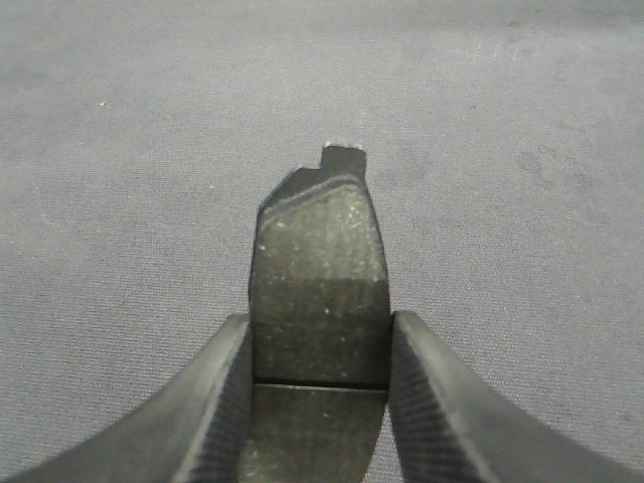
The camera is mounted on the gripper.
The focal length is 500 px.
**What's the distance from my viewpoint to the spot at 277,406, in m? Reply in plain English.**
Along the camera's viewing axis, the spot at 277,406 is 0.120 meters out.

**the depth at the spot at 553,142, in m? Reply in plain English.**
The spot at 553,142 sits 0.435 meters from the camera.

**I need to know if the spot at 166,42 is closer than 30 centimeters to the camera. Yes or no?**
no

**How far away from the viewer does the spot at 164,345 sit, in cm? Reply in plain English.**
The z-distance from the camera to the spot at 164,345 is 34.2 centimeters.

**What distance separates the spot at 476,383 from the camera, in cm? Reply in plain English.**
The camera sees the spot at 476,383 at a depth of 8.7 centimeters.

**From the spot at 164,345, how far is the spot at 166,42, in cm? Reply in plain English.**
The spot at 164,345 and the spot at 166,42 are 38.3 centimeters apart.

